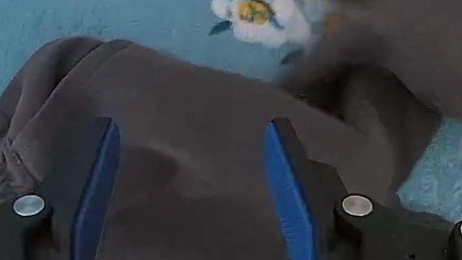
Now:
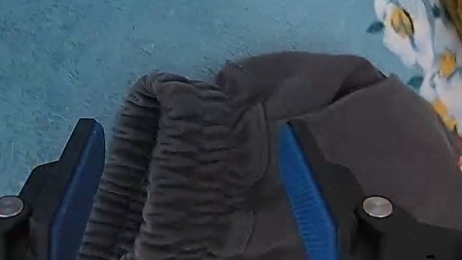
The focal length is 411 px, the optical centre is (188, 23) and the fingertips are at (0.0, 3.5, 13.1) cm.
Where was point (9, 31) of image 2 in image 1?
out of view
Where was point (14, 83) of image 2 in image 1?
out of view
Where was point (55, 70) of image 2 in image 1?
out of view
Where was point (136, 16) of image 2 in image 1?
out of view
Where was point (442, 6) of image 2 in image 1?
out of view
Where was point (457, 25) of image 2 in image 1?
out of view
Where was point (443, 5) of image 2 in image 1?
out of view
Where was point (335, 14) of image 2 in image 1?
[165, 34]
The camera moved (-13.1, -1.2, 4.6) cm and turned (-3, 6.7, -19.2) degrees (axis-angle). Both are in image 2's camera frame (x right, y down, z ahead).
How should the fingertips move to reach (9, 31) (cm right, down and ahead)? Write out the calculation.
In image 1: out of view, so can't triangulate
Depth by eye ≈ 15.7 cm
Right of the camera ≈ -7.3 cm
Down from the camera ≈ 0.3 cm
From the fingertips = (right, down, depth) − fingertips = (-7.3, 0.3, 15.7) − (0.0, 3.5, 13.1) = (-7.3, -3.2, 2.6) cm
Between the fingers? no
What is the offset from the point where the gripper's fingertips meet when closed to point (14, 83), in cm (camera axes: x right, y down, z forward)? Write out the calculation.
In image 1: out of view, so can't triangulate
Depth by eye ≈ 15.7 cm
Right of the camera ≈ -7.1 cm
Down from the camera ≈ 2.4 cm
From the fingertips = (right, down, depth) − fingertips = (-7.1, 2.4, 15.7) − (0.0, 3.5, 13.1) = (-7.1, -1.1, 2.6) cm
Between the fingers? no
